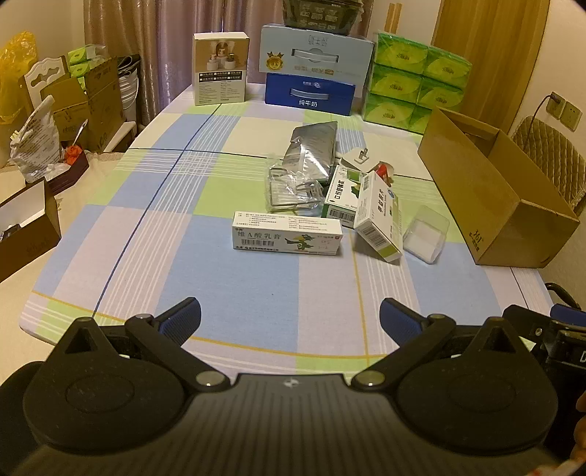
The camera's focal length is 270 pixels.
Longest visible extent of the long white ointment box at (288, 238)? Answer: My estimate is 12.5 cm.
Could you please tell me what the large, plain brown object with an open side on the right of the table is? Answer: It is an open cardboard box.
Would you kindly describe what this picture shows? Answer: A black two-fingered gripper faces a table with a pastel checked or striped cover, holding small boxes, a silver pouch and larger cartons, with curtains behind.
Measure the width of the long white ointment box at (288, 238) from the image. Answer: Approximately 4.3 cm.
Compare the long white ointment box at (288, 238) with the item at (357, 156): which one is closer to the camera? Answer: Pretty sure it's the long white ointment box.
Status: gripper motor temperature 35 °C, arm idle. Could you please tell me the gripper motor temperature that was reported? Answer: 35 °C
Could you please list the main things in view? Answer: Gripper, table, small boxes, silver pouch, clear plastic packaging, cardboard cartons, green packs, curtains
